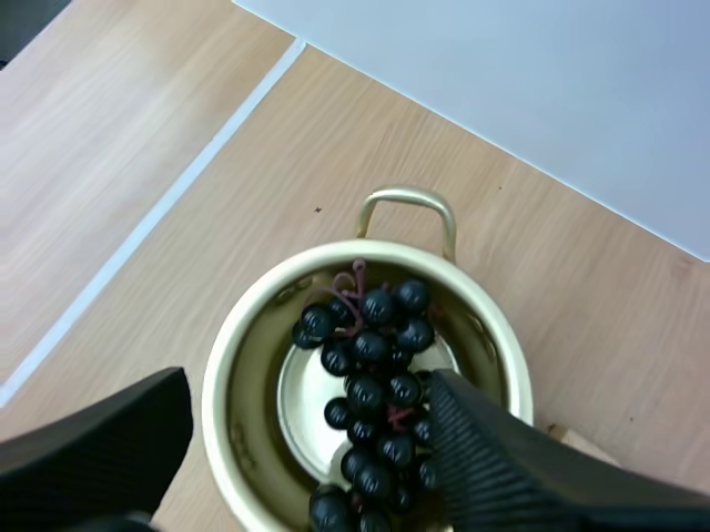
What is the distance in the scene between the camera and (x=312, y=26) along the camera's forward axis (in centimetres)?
35.8

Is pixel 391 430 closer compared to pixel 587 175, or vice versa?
pixel 391 430

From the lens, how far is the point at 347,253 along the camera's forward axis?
23.1 centimetres

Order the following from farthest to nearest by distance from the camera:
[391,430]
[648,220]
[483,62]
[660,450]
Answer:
1. [483,62]
2. [648,220]
3. [660,450]
4. [391,430]

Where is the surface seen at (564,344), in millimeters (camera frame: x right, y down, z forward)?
(134, 48, 279)

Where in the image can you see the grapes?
(372, 378)

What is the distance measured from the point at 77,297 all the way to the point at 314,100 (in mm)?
239

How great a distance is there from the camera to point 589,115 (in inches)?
12.25

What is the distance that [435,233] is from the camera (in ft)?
1.008

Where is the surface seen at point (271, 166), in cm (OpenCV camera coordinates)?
(-6.7, -8.1, 33.5)

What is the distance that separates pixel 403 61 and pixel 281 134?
0.114 m

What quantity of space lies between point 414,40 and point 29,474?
36.7 cm

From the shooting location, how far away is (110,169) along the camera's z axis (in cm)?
34.9

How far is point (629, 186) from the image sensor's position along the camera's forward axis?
29.4cm

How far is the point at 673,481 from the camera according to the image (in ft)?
0.826

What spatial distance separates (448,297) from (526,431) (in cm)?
15.3

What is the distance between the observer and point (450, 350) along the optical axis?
0.851 feet

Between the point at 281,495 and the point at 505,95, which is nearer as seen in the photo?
the point at 281,495

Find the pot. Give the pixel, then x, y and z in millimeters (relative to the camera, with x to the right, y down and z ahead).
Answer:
(224,367), at (-70, 51, 225)
